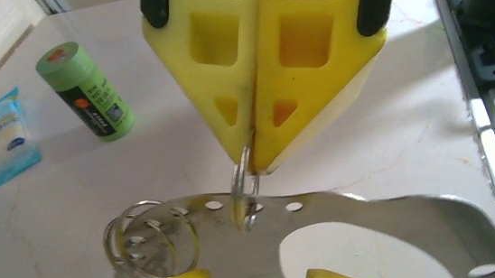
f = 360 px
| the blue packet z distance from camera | 454 mm |
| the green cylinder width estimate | 49 mm |
